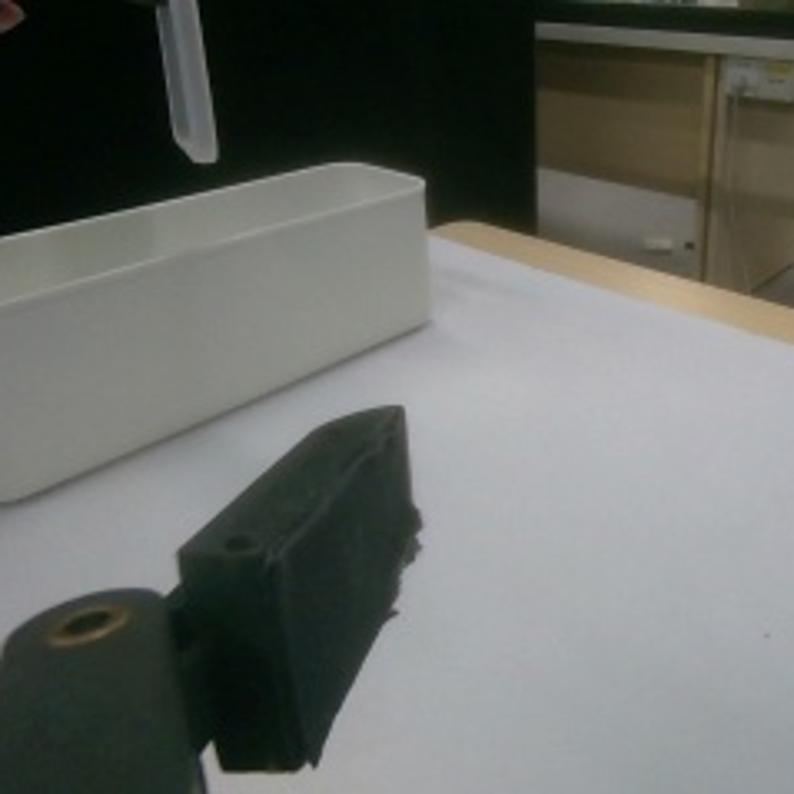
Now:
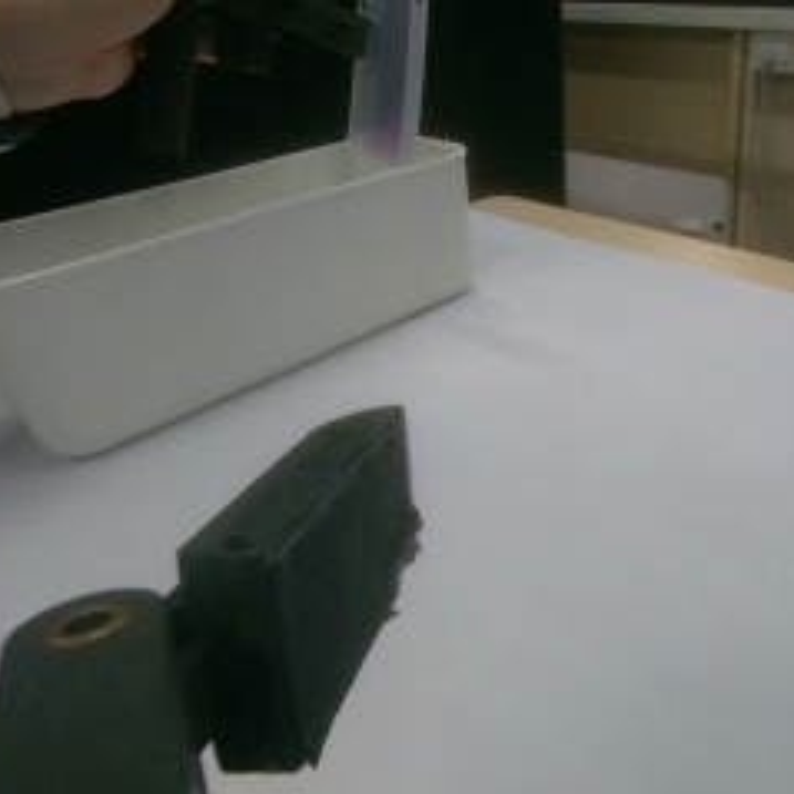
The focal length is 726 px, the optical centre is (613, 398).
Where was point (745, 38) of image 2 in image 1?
[718, 62]
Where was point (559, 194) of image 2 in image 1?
[530, 212]
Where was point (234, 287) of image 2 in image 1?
[178, 324]
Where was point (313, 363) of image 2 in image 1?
[263, 400]
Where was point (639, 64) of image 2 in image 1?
[612, 85]
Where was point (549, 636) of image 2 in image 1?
[495, 706]
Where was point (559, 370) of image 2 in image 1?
[517, 412]
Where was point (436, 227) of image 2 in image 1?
[395, 261]
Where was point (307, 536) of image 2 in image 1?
on the gripper
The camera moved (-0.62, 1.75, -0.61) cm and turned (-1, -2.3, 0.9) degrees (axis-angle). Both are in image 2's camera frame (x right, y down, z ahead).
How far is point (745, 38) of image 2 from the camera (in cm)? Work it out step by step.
In image 1: (718, 62)
Lens distortion: small
With the camera's turn undone = (718, 62) rotated by (1, 2.3, -0.9) degrees = (743, 42)
Shift in y = 42 - 38 = 4 px, too small to triangulate
Depth: about 175.1 cm
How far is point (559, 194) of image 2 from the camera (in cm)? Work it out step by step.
In image 1: (530, 212)
Lens distortion: small
With the camera's turn undone = (530, 212) rotated by (1, 2.3, -0.9) degrees = (556, 200)
Shift in y = 200 - 194 = 6 px, too small to triangulate
Depth: about 165.8 cm
